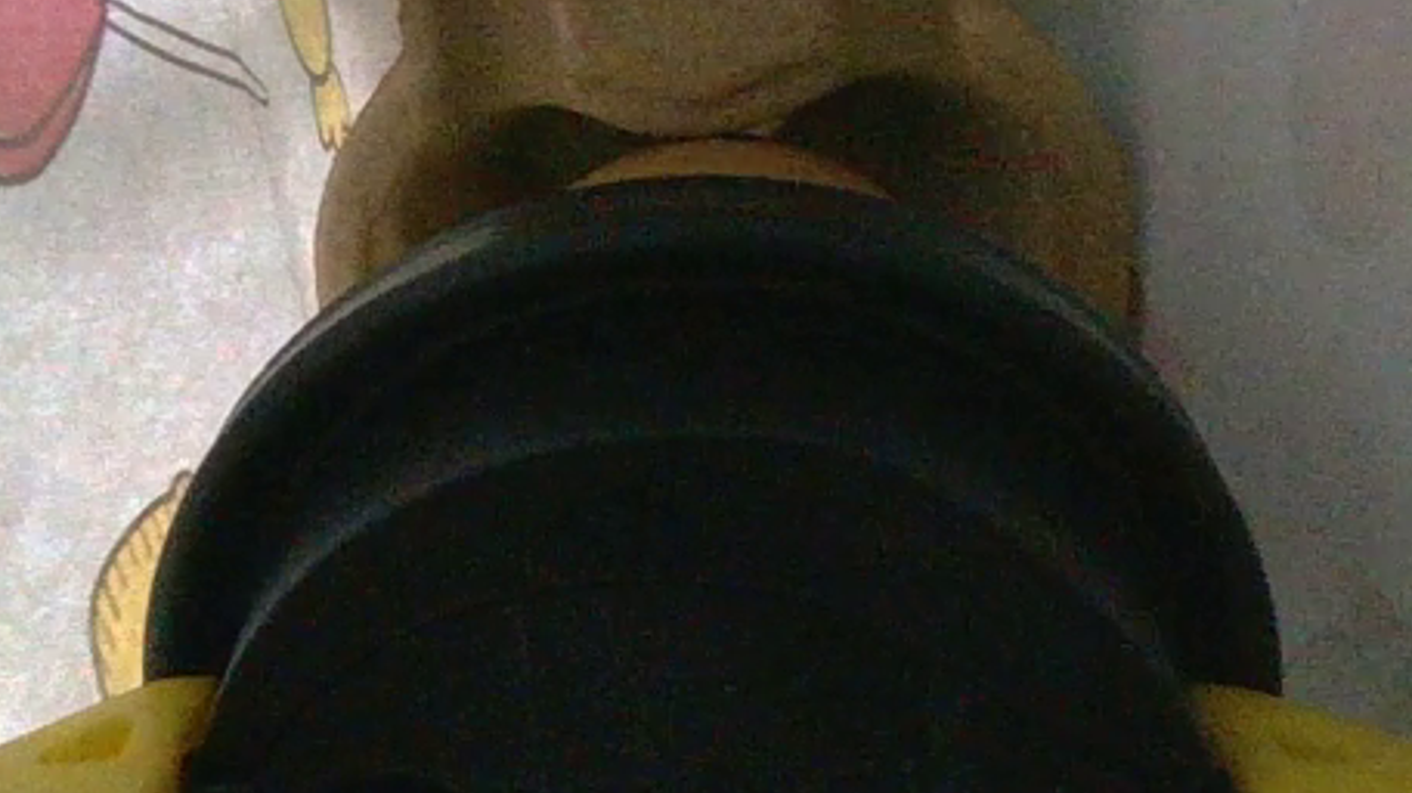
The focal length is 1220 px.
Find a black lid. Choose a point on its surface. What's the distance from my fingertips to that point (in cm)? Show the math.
Where the fingertips would meet: pixel (709, 760), depth: about 9.3 cm
Black lid: pixel (710, 590), depth: about 7.5 cm
Ahead = object depth - fingertip depth = 7.5 - 9.3 = -1.8 cm
Right of the fingertips: about 0.0 cm
Down from the fingertips: about -1.7 cm
Distance = sqrt(ahead^2 + right^2 + down^2) = sqrt((-1.8)^2 + 0.0^2 + (-1.7)^2) = 2.5 cm
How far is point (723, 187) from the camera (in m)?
0.085
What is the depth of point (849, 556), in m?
0.074
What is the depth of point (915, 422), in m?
0.077
